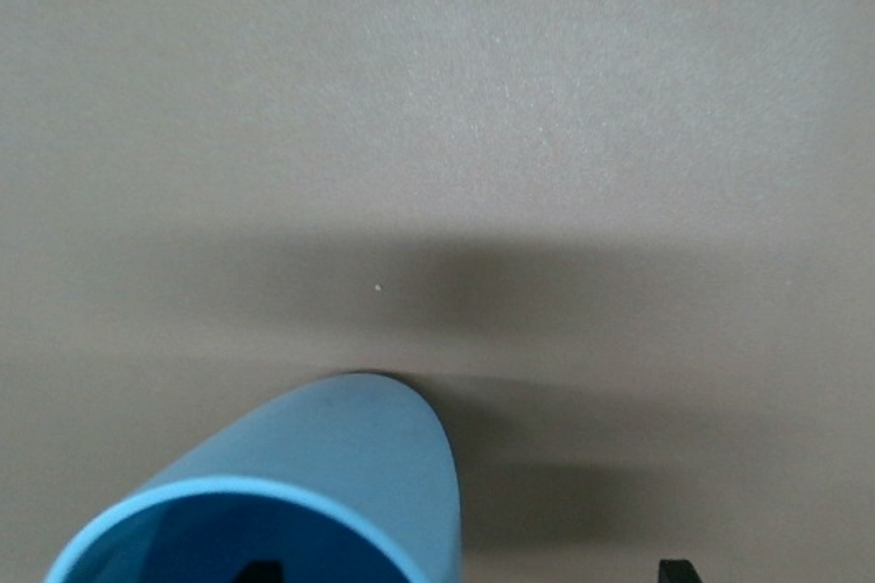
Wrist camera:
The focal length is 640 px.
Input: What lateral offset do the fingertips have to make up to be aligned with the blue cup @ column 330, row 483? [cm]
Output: left by 2.7
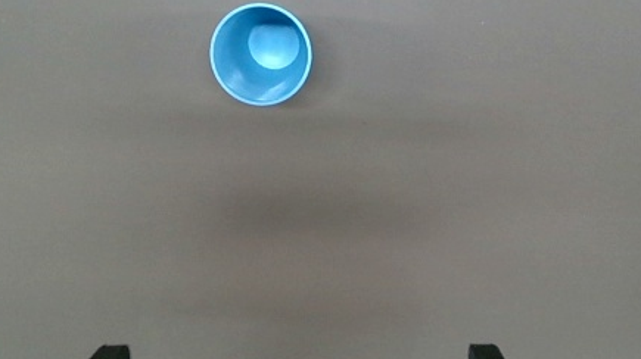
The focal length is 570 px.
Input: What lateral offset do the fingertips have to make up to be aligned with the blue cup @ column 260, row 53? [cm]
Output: left by 6.6
